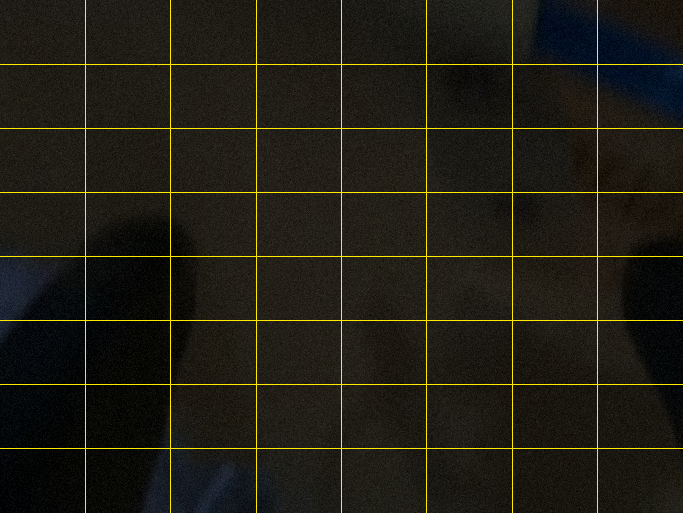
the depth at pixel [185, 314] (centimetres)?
9.6 cm

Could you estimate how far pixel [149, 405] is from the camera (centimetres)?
8.3 cm

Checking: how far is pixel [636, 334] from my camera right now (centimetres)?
9.8 cm

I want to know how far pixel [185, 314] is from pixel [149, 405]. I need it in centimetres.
1.6 cm

